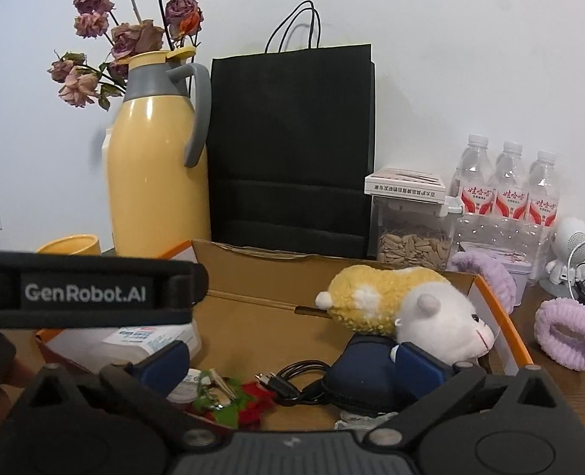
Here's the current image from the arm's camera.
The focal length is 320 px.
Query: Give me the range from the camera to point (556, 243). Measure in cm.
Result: 39.8 centimeters
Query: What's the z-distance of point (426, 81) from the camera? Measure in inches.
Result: 17.5 inches
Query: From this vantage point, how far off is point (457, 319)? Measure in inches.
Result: 6.4 inches
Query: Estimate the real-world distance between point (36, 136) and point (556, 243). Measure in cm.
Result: 141.8 centimeters
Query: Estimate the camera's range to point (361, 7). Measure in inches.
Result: 17.2 inches
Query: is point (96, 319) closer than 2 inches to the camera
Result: no
